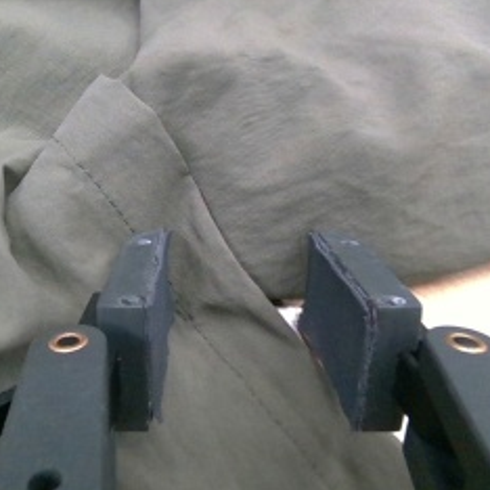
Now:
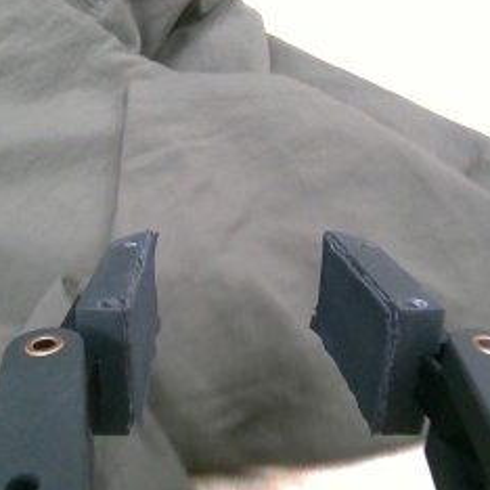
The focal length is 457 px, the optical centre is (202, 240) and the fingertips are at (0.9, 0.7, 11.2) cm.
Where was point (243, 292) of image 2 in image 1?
[270, 61]
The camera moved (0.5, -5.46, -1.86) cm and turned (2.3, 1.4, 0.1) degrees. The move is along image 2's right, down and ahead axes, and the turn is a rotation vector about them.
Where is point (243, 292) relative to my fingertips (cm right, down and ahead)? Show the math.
Match in image 1: (270, 61)
Lens distortion: small
With the camera's turn undone = (270, 61) rotated by (-2.3, -1.4, -0.1) degrees = (257, 82)
Parallax in y = 82 - 292 = -210 px
Pixels from centre = 82 - 240 = -158 px
Depth = (focal length × move down - pixels from centre × move ahead) / parallax = (457 × (-5.46) - (-158) × (-1.86)) / (-210) = (-2495.22 - 293.88) / (-210) = -2789.1 / (-210) = 13.3 cm
Right of the camera = (x - centre x) × depth / focal length = (243 - 202) × 13.3 / 457 = 1.2 cm
Down from the camera = (y - centre y) × depth / focal length = (292 - 240) × 13.3 / 457 = 1.5 cm
Offset = (right, down, depth) - fingertips = (1.2, 1.5, 13.3) - (0.9, 0.7, 11.2) = (0.3, 0.8, 2.1) cm
Would the fingertips close on that exact spot? no
